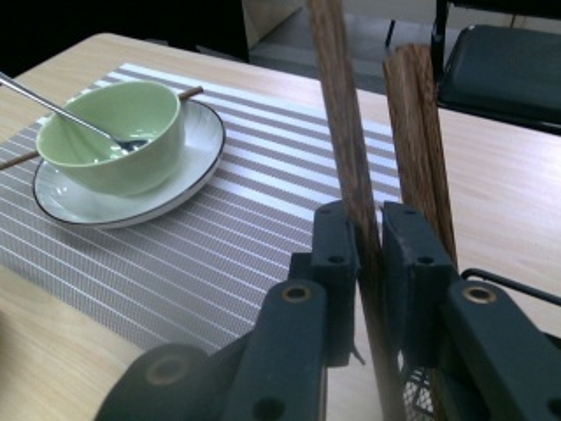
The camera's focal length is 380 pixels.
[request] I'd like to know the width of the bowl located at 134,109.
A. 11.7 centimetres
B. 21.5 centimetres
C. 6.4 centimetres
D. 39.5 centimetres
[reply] A
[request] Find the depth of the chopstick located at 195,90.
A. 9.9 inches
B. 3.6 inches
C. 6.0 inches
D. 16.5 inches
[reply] D
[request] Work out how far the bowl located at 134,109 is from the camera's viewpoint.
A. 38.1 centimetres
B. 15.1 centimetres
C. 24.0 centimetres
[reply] A
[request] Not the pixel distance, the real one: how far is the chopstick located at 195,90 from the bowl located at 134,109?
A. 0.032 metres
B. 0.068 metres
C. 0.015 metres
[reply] B
